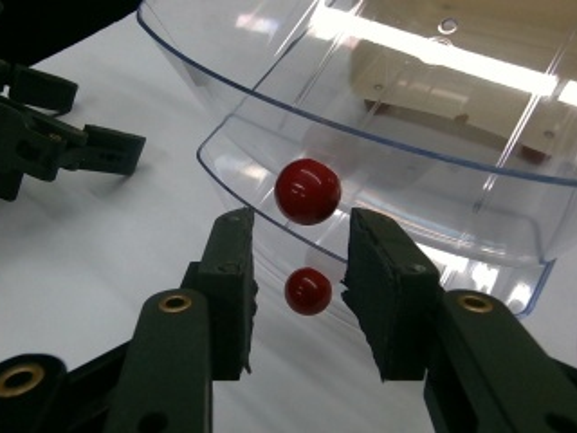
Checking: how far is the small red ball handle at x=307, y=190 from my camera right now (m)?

0.102 meters

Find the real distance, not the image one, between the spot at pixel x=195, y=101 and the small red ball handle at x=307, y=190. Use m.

0.205 meters

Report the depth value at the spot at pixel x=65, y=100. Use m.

0.273 meters

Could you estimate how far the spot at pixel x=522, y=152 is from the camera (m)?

0.219 meters

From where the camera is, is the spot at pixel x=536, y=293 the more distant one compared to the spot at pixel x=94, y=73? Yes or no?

No

